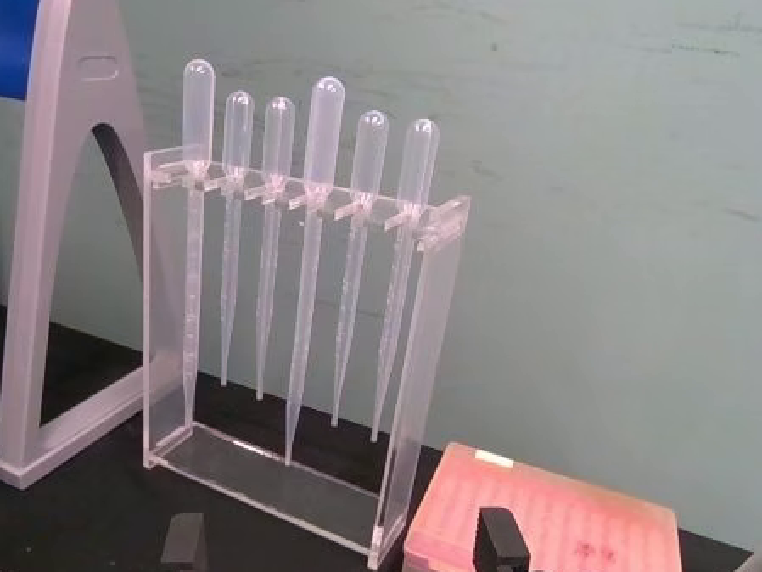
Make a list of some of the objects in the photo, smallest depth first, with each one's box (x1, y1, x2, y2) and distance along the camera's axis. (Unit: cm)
1. plastic transfer pipette: [372, 119, 438, 441], 28.0 cm
2. plastic transfer pipette: [285, 76, 345, 463], 29.1 cm
3. plastic transfer pipette: [331, 110, 389, 426], 29.2 cm
4. plastic transfer pipette: [256, 97, 295, 399], 30.0 cm
5. plastic transfer pipette: [182, 59, 216, 421], 31.5 cm
6. plastic transfer pipette: [221, 90, 253, 385], 31.7 cm
7. clear acrylic pipette rack: [143, 61, 470, 569], 34.3 cm

